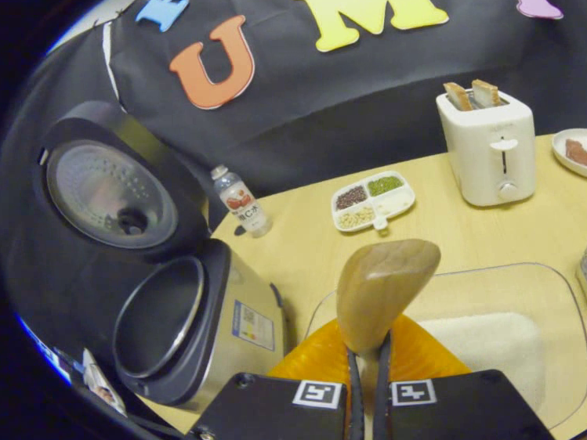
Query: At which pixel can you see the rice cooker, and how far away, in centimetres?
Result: (203, 326), 16.2 cm
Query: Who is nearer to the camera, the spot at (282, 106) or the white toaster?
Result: the white toaster
